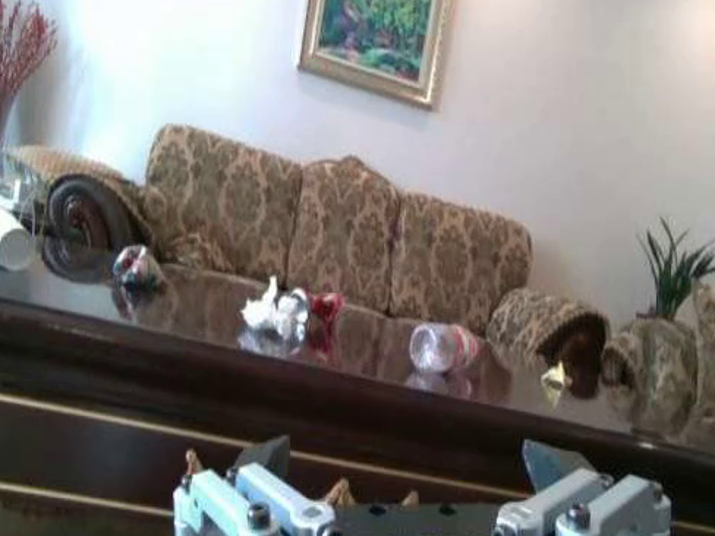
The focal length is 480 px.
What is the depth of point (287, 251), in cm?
242.0
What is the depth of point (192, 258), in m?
1.913
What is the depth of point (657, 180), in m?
3.043
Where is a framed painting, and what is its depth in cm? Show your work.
Position in the image: (372, 16)
Edges: (306, 10), (447, 27)
Apparent size = √((447 − 306)² + (27 − 10)²) = 142 px
Actual size ≈ 81.9 cm
Depth = focal length × actual size / apparent size = 480 × 81.9 / 142 = 276.8 cm
